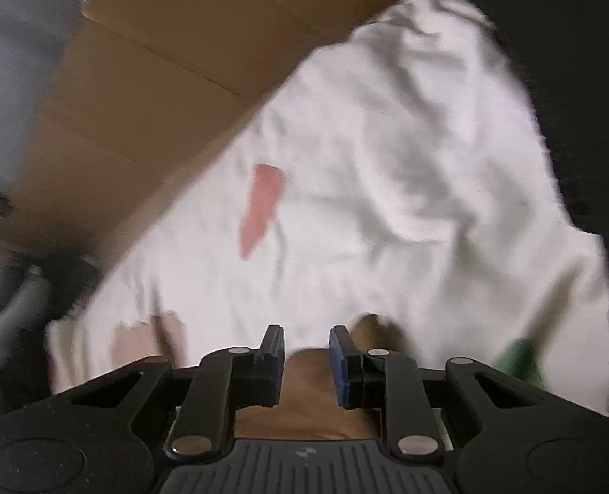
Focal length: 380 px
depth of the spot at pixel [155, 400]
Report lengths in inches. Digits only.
3
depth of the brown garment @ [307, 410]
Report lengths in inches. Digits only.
7
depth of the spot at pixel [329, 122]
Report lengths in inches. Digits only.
10
